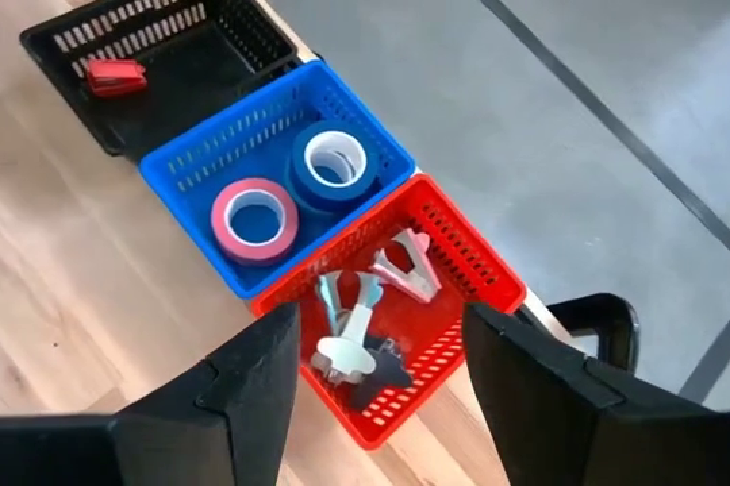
Query: Relative position in the image: is the red basket seen at (446, 289) right or left of the black basket seen at (162, 54)? Return JSON.
Result: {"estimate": "right"}
Query: To get the red basket seen at (446, 289) onto the black basket seen at (162, 54), is the required image direction down or up? Return JSON.
Result: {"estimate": "up"}
Query: With the red stapler as the goal, is the required motion of the blue basket seen at (260, 162) to the left or to the right in the image? Return JSON.
Result: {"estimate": "left"}
Query: Suppose the fingers open to 0.01 m. Is the red stapler narrow enough to slip between them? Return JSON.
Result: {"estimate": false}
